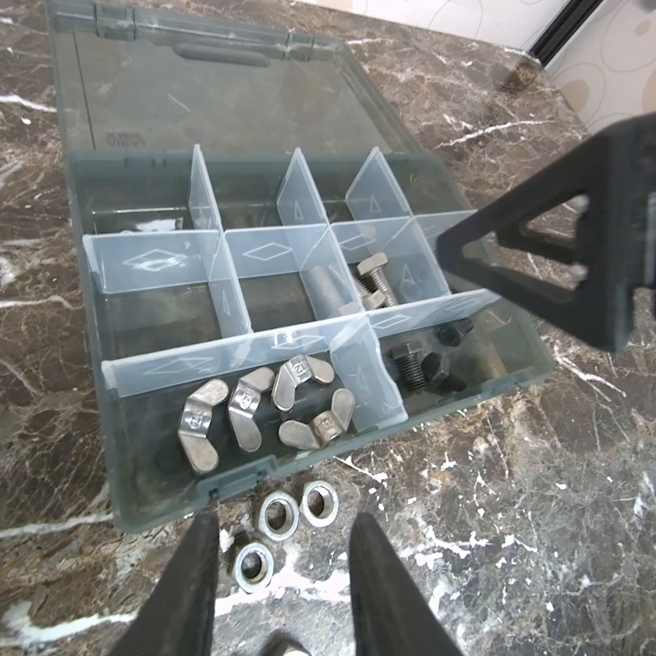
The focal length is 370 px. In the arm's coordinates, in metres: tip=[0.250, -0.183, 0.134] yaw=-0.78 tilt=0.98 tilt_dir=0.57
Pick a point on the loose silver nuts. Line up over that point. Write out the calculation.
Loose silver nuts: at (276, 515)
Spot straight below the gripper: (208, 535)
Gap right in the image ≈ 0.039 m
Gap up in the image ≈ 0.009 m
Image right, in the arm's axes = (cos(yaw), sin(yaw)) = (cos(-0.78), sin(-0.78)) = (0.711, -0.703)
Image up, in the arm's axes = (-sin(yaw), cos(yaw)) = (0.703, 0.711)
Move = gap right · image right + gap up · image up = 0.039 · (0.711, -0.703) + 0.009 · (0.703, 0.711) = (0.034, -0.021) m
New position = tip + move = (0.250, -0.183) + (0.034, -0.021) = (0.284, -0.204) m
Length of the move = √(0.034² + (-0.021)²) = 0.040 m
Lined up before moving (within 0.02 m)? 0.040 ≥ 0.02, so no
